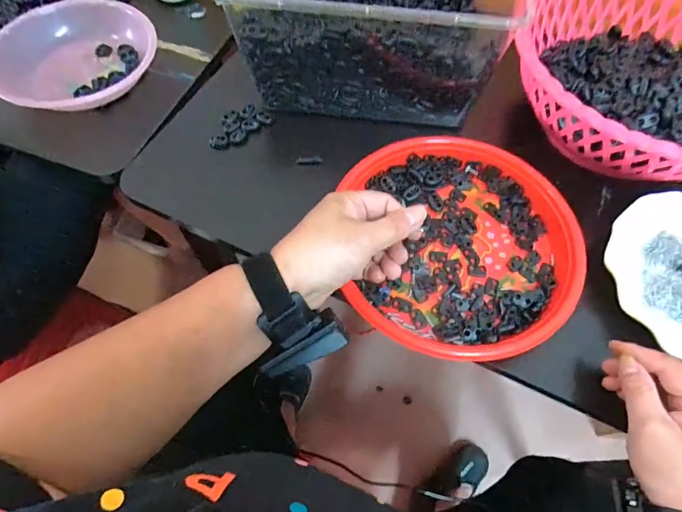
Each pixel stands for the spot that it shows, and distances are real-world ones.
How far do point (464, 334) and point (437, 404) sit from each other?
0.728 m

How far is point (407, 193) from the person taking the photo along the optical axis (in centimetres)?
43.6

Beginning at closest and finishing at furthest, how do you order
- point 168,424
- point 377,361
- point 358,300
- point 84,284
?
point 168,424 < point 358,300 < point 84,284 < point 377,361

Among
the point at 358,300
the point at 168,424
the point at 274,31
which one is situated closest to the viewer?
the point at 168,424

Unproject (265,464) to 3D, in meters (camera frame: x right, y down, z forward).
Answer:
(-0.045, 0.126, 0.246)

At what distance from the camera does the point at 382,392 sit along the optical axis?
1.043 meters

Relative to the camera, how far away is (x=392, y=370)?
1.052 metres

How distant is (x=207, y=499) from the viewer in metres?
0.198

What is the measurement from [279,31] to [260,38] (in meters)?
0.022

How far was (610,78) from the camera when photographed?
0.435m

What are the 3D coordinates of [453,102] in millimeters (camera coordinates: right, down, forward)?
(126, -170, 461)

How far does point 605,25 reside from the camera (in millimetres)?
516

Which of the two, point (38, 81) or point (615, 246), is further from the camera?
point (38, 81)

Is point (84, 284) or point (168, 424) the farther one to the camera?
point (84, 284)

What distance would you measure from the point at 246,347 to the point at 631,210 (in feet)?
1.306

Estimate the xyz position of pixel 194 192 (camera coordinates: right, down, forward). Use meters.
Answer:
(-0.168, -0.073, 0.474)

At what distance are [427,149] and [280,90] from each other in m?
0.181

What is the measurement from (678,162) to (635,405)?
22.2cm

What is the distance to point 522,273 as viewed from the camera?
406 mm

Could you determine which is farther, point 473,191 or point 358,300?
point 473,191

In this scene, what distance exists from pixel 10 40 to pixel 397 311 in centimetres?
54.6

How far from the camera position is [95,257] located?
27.80 inches

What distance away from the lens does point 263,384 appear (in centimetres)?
33.2
